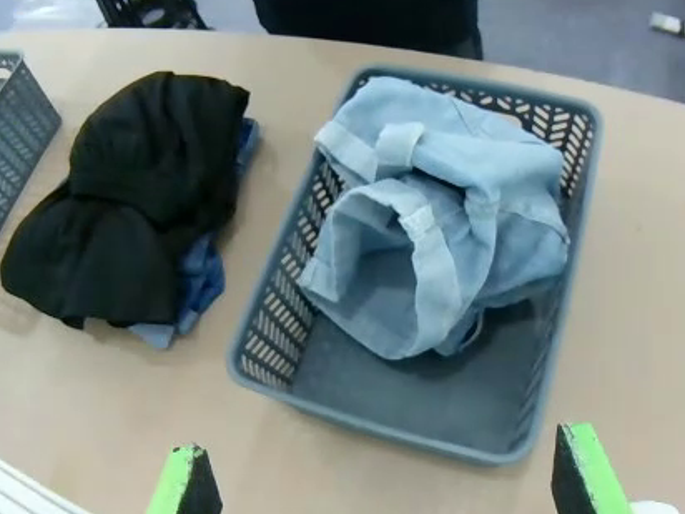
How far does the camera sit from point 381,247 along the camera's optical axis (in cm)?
49.5

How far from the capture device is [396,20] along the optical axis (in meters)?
0.79

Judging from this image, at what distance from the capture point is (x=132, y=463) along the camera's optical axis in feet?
1.75

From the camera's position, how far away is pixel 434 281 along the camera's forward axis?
366mm

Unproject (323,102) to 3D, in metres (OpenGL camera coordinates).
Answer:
(-0.024, 0.177, -0.679)

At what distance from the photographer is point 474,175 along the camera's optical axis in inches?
13.92

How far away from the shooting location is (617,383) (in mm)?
479

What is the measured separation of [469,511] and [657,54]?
181.3 centimetres

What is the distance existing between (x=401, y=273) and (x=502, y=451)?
17.5 centimetres

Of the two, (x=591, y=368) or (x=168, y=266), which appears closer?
(x=591, y=368)

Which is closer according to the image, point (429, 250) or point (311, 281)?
point (429, 250)

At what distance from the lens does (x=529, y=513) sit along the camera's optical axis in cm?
44.7

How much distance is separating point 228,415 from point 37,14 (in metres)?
2.49

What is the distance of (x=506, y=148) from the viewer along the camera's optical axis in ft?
1.31

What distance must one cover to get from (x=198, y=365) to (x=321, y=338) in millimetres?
124

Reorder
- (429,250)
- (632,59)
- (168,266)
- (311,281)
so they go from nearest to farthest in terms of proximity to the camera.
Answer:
(429,250), (311,281), (168,266), (632,59)

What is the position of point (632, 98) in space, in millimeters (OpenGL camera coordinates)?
(318, 182, -607)

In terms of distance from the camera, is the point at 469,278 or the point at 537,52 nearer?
the point at 469,278

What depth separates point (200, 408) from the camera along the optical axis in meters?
0.54

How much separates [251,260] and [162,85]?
206mm

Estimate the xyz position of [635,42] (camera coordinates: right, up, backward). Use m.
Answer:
(0.959, 0.737, -1.775)

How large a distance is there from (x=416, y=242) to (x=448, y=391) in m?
0.20

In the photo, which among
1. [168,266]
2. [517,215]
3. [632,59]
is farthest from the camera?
[632,59]
